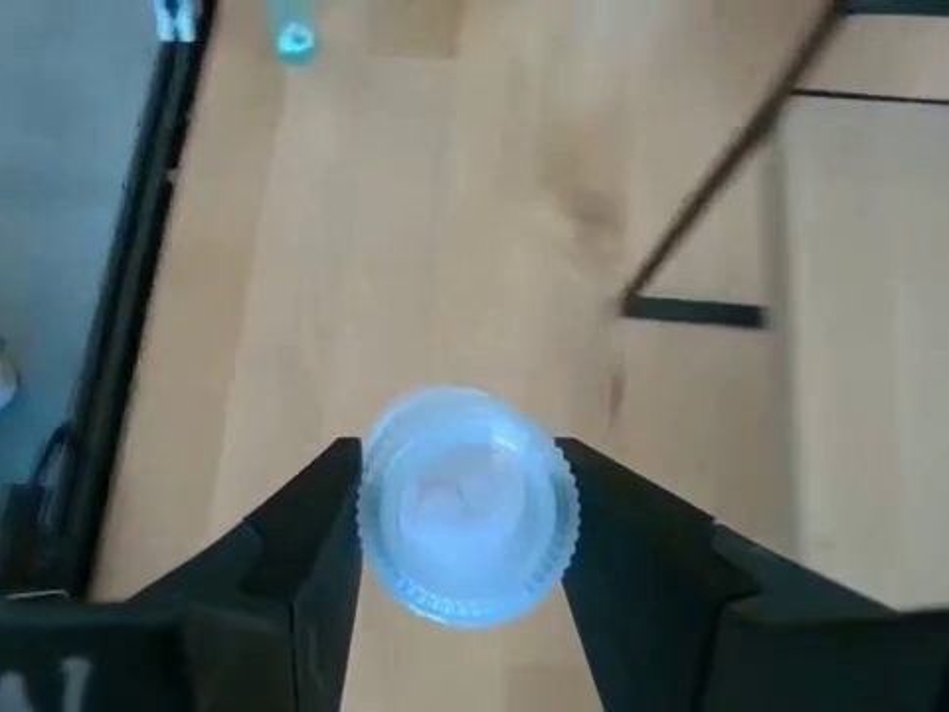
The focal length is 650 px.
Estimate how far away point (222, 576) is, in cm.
6.0
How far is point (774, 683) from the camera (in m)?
0.05
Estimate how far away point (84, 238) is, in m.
1.20
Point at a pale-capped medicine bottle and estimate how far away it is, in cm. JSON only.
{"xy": [465, 501], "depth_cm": 8.9}
